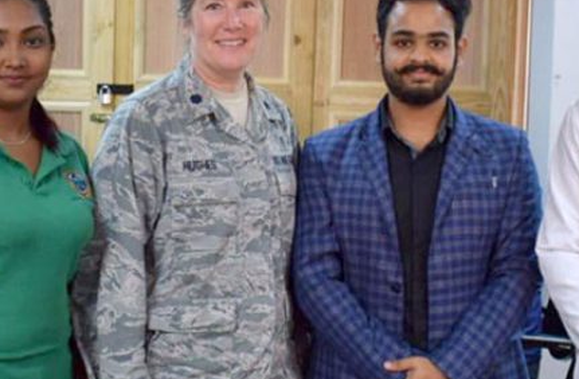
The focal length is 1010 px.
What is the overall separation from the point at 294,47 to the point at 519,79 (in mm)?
968

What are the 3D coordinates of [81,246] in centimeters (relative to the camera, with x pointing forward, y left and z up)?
(180, 37, -10)

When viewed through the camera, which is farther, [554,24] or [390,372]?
[554,24]

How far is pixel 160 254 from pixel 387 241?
16.8 inches

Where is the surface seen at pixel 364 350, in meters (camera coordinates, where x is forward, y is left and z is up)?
(1.89, -0.14, -0.30)

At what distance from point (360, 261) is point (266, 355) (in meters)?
0.25

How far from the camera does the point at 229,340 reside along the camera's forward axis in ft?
6.11

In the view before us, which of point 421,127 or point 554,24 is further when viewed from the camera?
point 554,24

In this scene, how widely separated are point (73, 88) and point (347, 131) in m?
2.44

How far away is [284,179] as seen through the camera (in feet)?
6.46

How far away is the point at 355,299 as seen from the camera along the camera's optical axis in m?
1.94

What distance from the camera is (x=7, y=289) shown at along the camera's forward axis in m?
1.70

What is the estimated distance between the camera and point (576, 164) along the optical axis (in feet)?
6.14

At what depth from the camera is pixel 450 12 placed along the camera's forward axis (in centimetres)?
198

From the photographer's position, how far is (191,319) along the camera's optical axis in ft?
6.07

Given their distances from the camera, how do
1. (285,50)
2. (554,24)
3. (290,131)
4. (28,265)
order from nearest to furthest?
1. (28,265)
2. (290,131)
3. (554,24)
4. (285,50)

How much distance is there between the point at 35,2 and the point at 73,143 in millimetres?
268

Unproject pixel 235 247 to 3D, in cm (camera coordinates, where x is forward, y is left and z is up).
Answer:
(188, 10, -11)

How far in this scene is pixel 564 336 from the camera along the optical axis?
9.07 feet

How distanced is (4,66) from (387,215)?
74 centimetres

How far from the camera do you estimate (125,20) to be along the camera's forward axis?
4.24m

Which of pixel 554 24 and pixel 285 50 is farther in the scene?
pixel 285 50

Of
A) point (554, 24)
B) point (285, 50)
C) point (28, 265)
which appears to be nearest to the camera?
point (28, 265)
